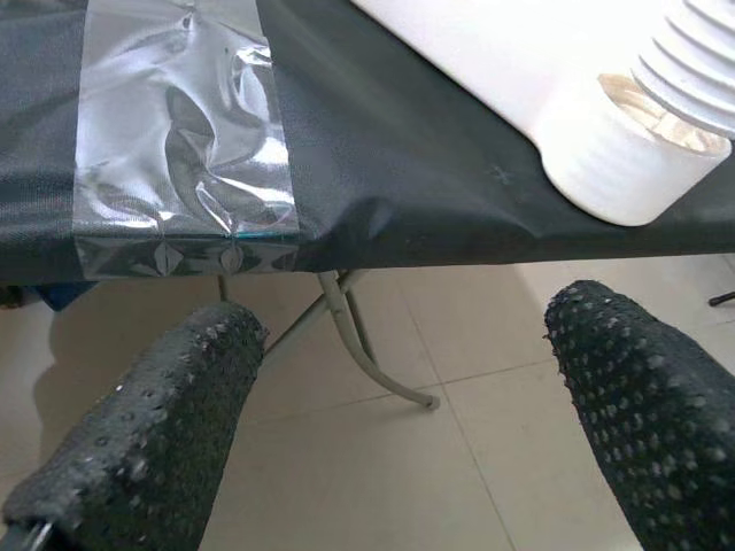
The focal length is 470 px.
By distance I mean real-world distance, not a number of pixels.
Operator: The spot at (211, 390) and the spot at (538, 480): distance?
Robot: Roughly 0.975m.
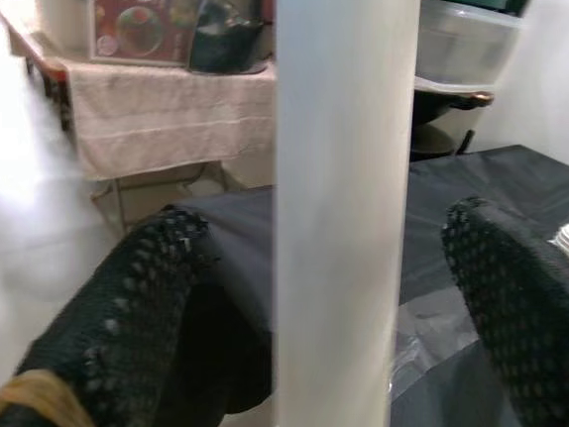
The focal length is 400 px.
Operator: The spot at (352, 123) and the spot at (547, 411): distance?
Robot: Roughly 0.063m.
